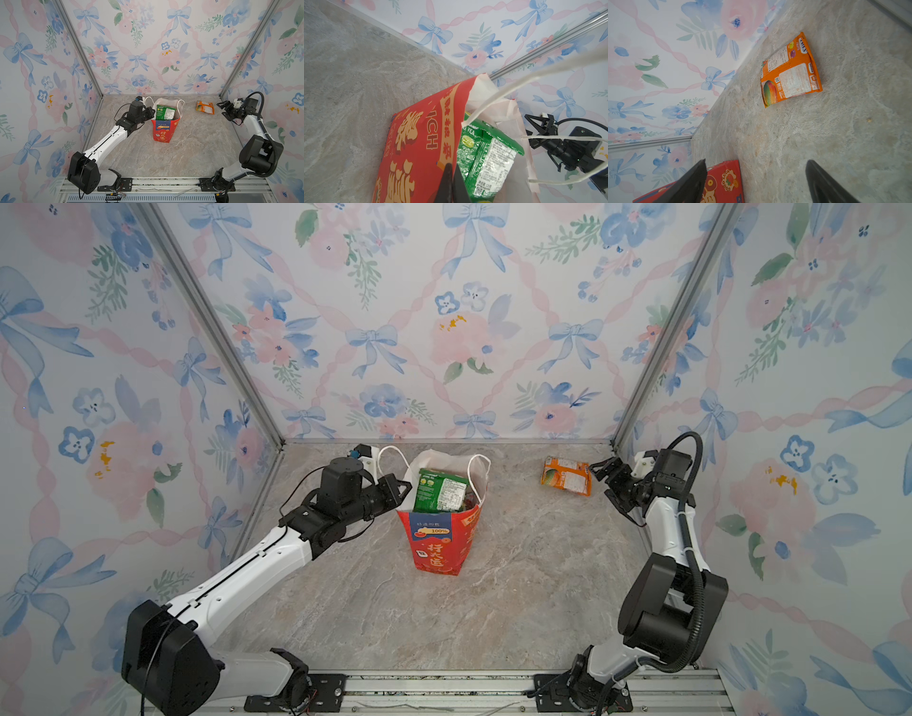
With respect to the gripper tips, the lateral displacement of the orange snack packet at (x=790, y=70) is 3.1 inches to the right.
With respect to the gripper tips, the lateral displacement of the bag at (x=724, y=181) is 3.8 inches to the left.
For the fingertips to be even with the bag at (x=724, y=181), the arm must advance 6.0 inches.
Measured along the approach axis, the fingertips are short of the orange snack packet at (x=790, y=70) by 7.6 inches.
